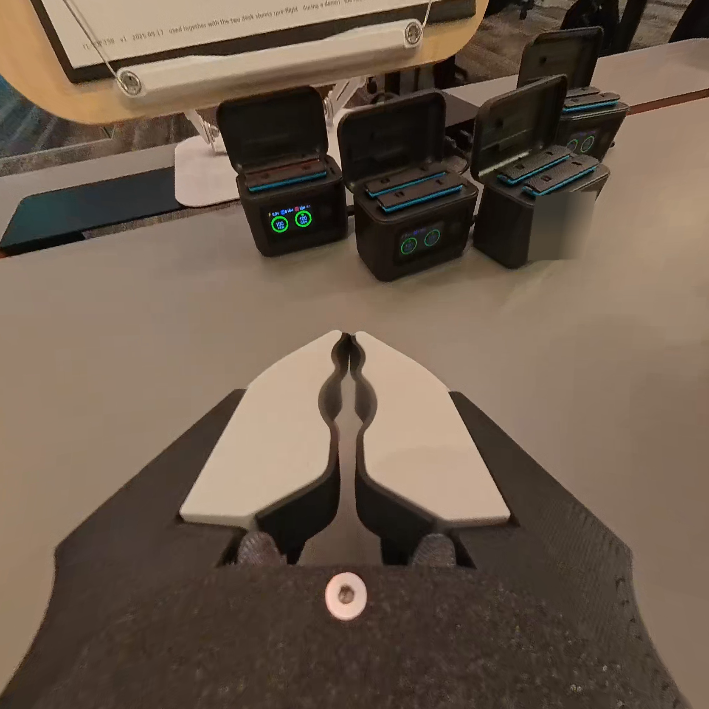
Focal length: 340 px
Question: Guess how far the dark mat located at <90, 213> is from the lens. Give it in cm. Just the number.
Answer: 33.4

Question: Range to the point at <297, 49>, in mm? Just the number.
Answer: 228

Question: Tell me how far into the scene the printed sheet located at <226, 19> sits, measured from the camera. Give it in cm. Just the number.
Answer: 22.4

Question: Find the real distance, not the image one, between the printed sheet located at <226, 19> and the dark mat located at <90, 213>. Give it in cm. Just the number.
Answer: 22.1

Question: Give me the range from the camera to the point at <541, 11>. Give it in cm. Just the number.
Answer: 340.8

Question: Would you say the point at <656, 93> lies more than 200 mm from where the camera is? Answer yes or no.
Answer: yes

